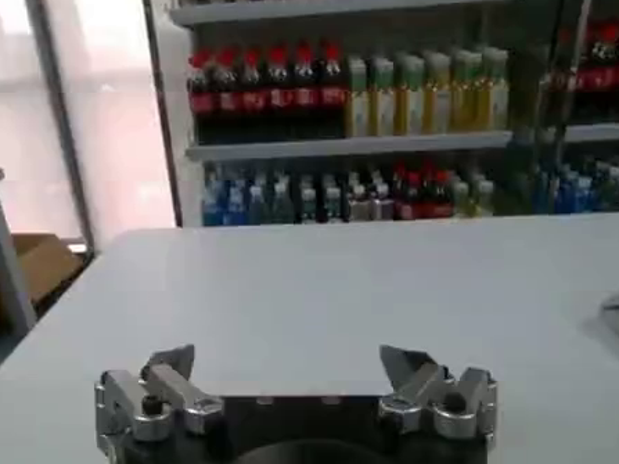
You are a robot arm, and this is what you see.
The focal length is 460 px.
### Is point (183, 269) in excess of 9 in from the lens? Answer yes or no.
yes

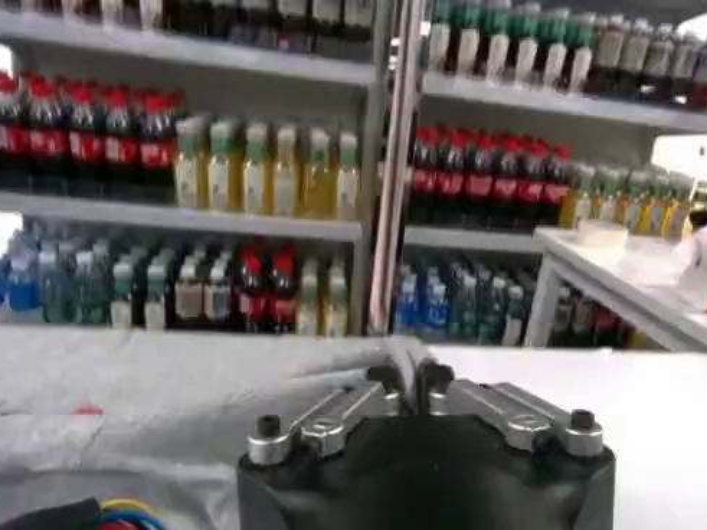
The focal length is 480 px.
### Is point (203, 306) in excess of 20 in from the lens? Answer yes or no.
yes

